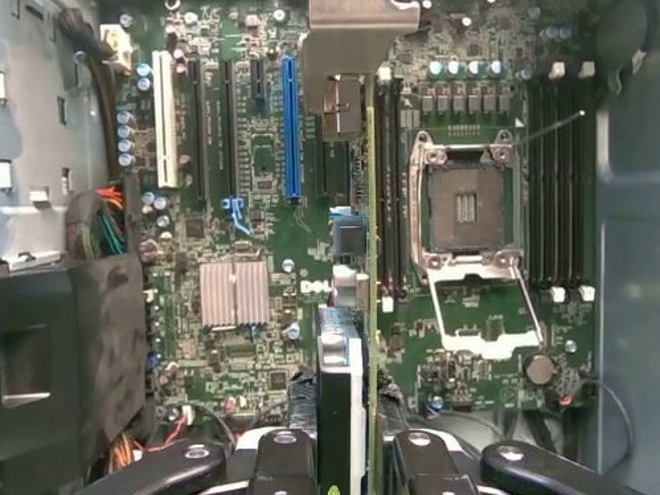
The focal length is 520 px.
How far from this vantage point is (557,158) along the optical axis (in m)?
0.356

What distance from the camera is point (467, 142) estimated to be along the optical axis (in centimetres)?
35.2

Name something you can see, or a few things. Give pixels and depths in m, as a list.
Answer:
- CPU socket [463,199]: 0.353 m
- gpu [340,371]: 0.123 m

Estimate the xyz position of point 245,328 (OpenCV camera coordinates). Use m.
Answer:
(-0.057, 0.055, 0.353)

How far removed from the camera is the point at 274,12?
0.338 meters

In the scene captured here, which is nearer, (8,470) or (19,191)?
(8,470)

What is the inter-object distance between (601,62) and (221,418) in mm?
350

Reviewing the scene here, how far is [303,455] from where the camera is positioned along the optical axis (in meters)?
0.101

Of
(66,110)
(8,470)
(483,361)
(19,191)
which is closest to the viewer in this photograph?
(8,470)

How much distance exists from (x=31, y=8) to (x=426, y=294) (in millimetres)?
282

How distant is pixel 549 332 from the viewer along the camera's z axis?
367 millimetres

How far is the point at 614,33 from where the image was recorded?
330 millimetres

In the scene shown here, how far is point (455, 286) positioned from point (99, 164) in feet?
0.815

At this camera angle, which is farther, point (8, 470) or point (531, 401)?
point (531, 401)

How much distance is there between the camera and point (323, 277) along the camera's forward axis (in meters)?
0.354

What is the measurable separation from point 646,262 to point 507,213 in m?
0.087

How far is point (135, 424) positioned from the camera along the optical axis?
0.321m

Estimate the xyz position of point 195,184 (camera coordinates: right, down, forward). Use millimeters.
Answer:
(-89, -41, 340)
